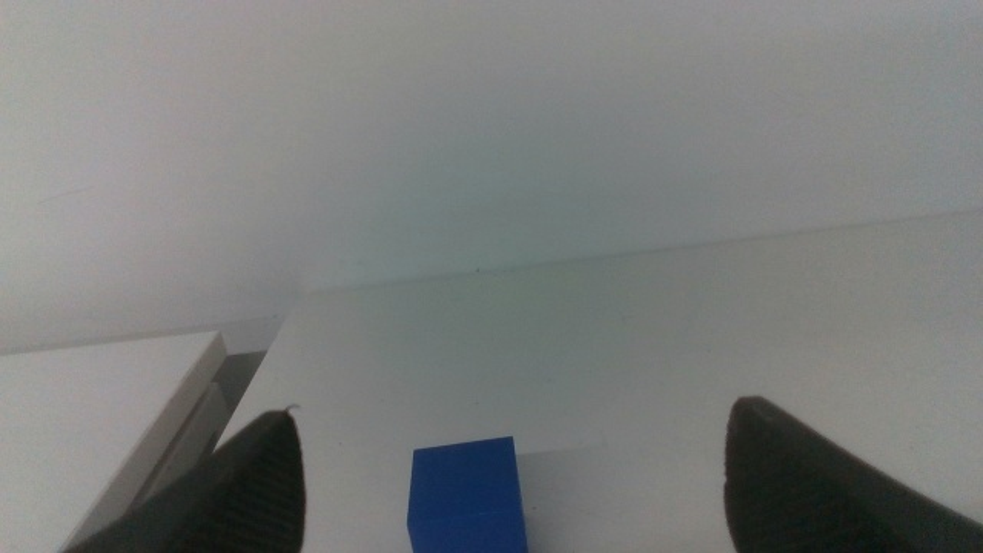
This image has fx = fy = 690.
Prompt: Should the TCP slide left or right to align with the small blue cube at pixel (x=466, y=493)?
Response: The answer is left.

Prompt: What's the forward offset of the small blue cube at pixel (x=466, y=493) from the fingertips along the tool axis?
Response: Around 154 mm forward.

